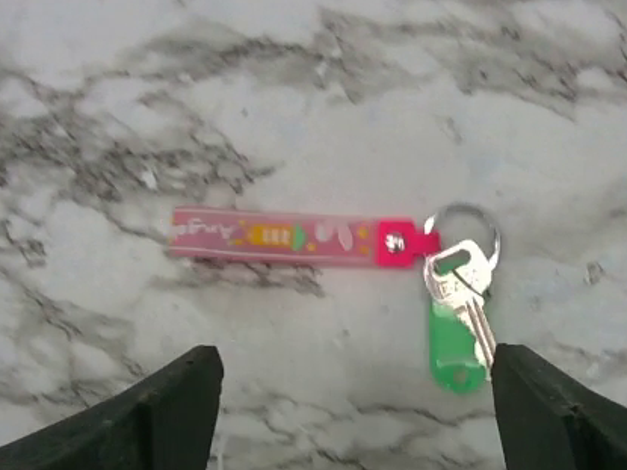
Question: If the wrist turned the camera away from the green key at (460, 339), would it be turning left or right?
Answer: Left

Question: Which image half, left or right, should the arm drop a lid in so it is on the other side from the green key at (460, 339)?
Answer: Left

